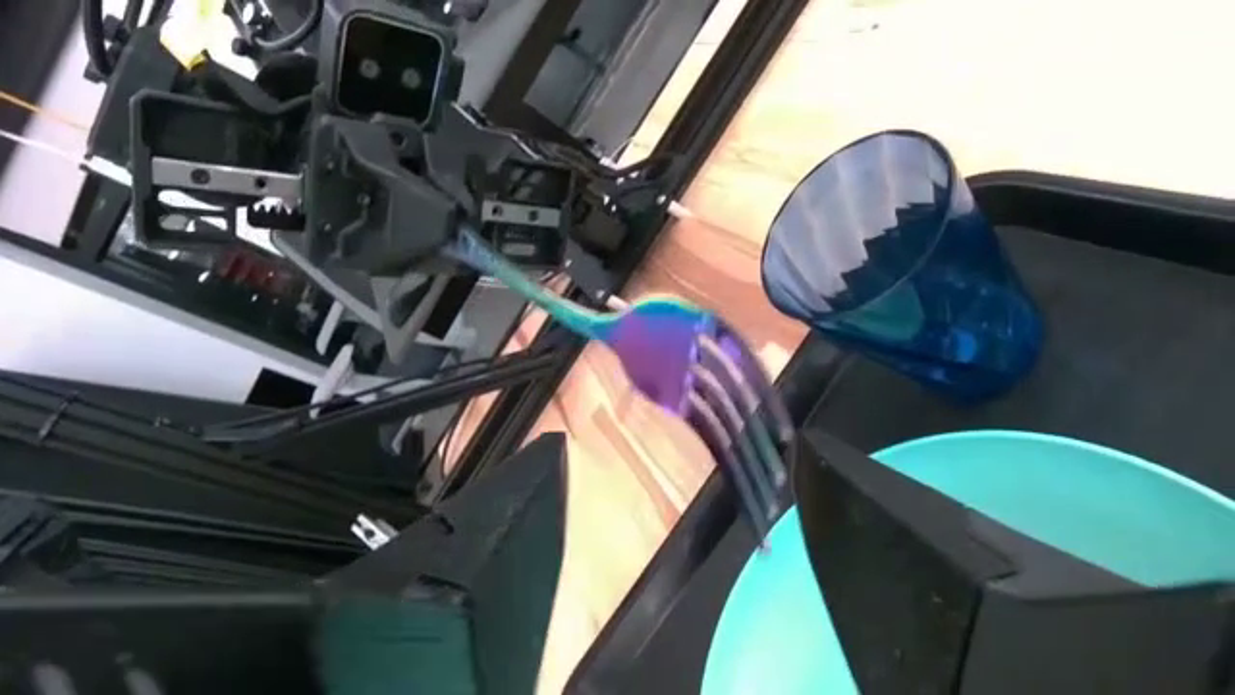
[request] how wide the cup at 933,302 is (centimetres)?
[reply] 7.7
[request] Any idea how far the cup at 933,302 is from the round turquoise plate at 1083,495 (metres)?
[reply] 0.092
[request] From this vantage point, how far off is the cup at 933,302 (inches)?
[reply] 9.4
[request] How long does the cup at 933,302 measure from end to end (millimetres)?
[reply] 128
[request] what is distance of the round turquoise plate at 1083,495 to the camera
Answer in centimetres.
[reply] 23.3
